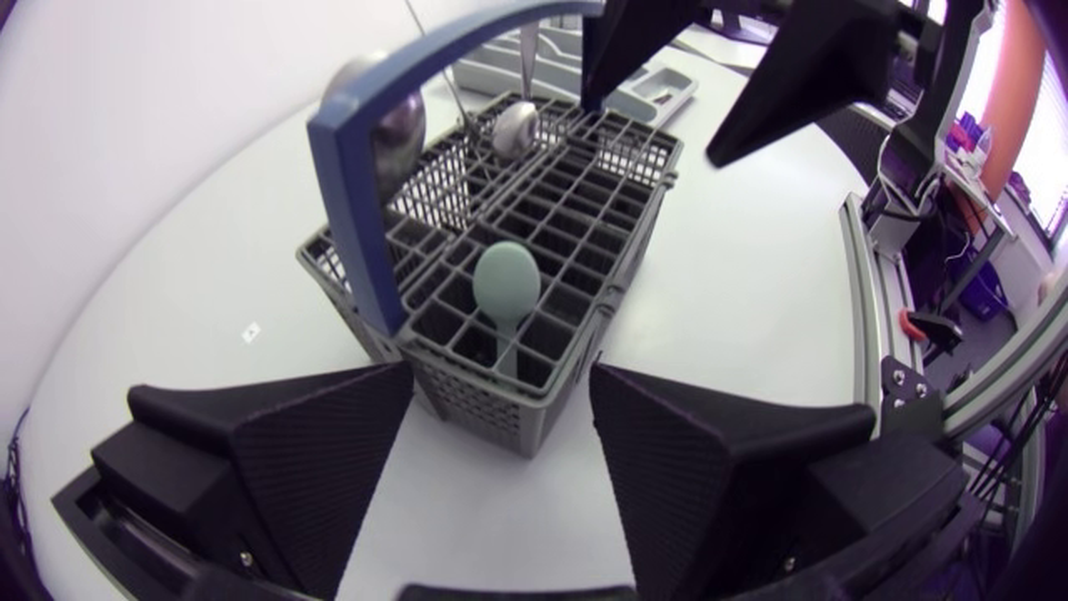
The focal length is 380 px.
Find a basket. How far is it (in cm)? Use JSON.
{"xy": [569, 201], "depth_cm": 19.8}
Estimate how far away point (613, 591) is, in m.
0.159
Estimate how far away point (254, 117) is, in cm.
50.4
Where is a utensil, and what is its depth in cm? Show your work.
Position in the image: (506, 284)
Opposite edges: (506, 242), (506, 374)
Span in the image = 374 - 242 = 132 px
Real span ≈ 4.9 cm
Depth = focal length · real span / span in the image = 380 · 4.9 / 132 = 14.1 cm
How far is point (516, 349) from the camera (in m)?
0.140
